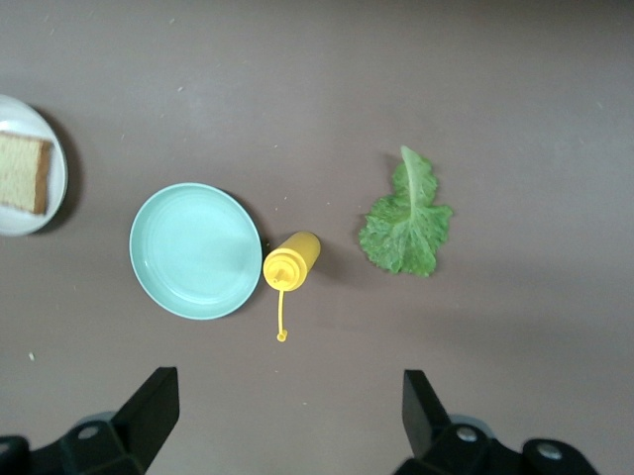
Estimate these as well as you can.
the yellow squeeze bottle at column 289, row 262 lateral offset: 18mm to the left.
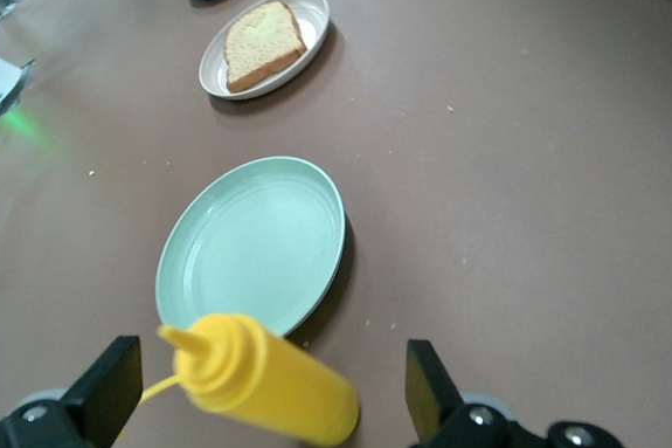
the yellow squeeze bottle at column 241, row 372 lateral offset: 19mm to the left.
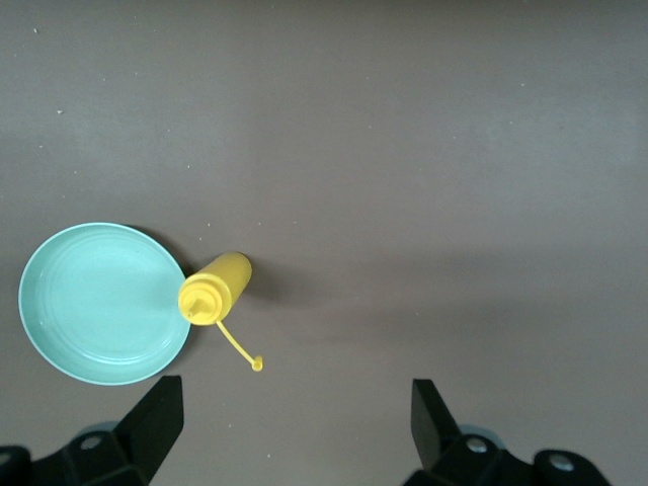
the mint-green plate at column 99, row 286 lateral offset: 262mm to the left.
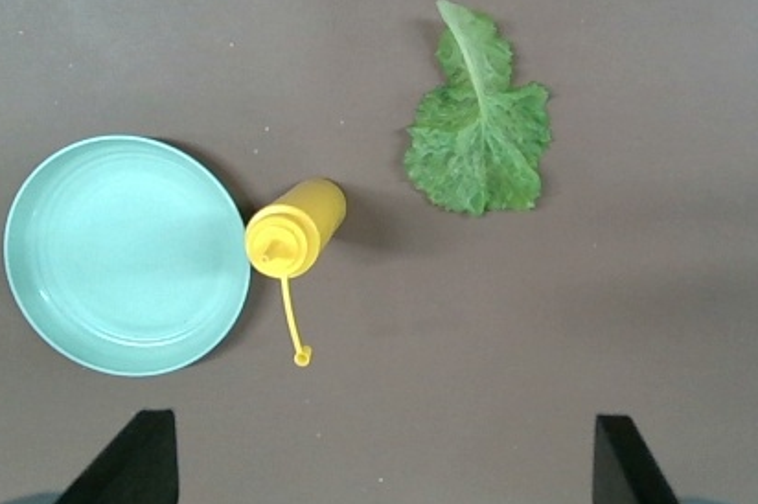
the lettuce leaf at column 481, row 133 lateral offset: 48mm to the right.
